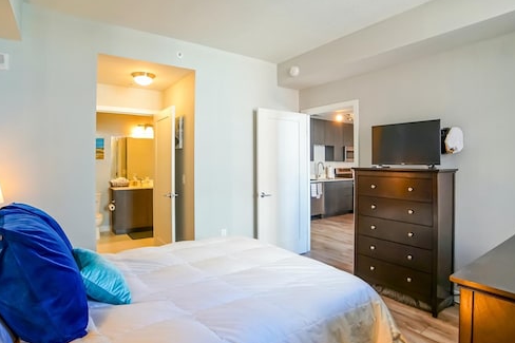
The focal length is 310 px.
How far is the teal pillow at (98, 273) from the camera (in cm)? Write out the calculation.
Opposite edges: (73, 249), (130, 303)
True size ≈ 37.1 cm
Size in the image = sqrt((130 - 73)^2 + (303 - 249)^2) = 79 px
Depth = focal length * true size / size in the image = 310 * 37.1 / 79 = 145.6 cm
